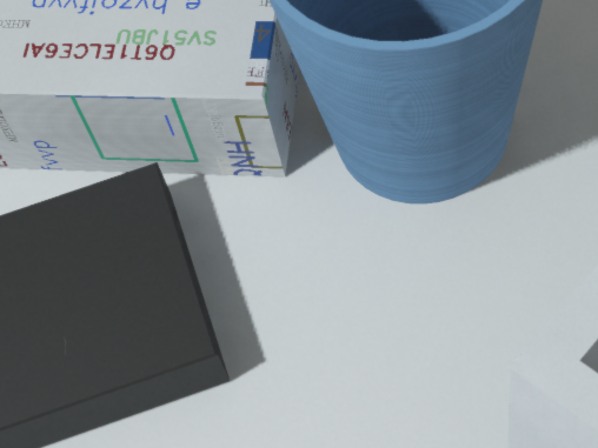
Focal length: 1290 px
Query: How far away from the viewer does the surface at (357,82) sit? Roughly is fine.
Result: 379 mm.
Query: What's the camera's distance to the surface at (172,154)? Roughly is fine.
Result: 462 mm.
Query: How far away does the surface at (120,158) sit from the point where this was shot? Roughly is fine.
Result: 469 mm.
